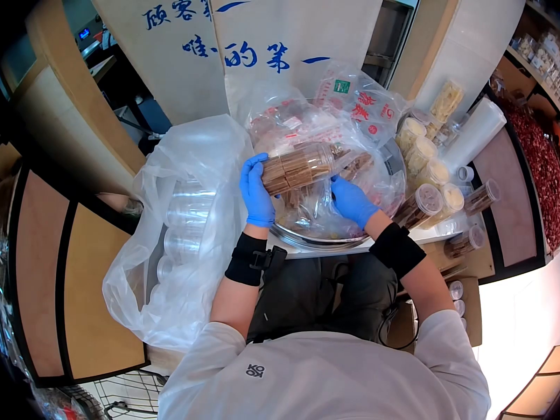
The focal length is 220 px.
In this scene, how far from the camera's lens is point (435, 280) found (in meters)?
0.30

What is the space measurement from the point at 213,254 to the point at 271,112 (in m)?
0.42

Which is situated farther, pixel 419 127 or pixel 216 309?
pixel 419 127

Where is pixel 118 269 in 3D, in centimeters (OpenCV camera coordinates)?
(-22.6, 8.2, 22.7)

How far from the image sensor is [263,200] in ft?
1.28

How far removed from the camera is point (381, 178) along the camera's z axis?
56.1cm

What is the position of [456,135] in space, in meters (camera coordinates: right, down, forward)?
(0.571, -0.244, 0.493)

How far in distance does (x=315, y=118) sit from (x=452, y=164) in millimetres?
531

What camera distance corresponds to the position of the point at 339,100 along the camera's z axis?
1.876 ft

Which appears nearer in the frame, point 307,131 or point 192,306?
point 192,306

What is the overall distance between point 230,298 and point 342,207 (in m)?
0.30

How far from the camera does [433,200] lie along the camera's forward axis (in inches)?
15.49

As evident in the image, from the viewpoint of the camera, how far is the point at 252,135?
21.77 inches

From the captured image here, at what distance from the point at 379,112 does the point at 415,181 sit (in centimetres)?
21.8

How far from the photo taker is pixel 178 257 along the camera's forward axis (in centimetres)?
51.1

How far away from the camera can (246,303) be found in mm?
381

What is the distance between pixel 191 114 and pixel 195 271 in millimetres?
923

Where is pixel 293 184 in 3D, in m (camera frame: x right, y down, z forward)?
(0.026, -0.049, 0.412)

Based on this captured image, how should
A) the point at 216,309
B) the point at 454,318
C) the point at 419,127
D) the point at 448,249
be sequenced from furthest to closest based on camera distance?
the point at 448,249 → the point at 419,127 → the point at 216,309 → the point at 454,318

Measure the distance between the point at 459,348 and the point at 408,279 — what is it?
0.592 feet

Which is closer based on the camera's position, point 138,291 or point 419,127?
point 138,291

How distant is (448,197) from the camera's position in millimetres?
400

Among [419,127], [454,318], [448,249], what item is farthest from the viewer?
[448,249]
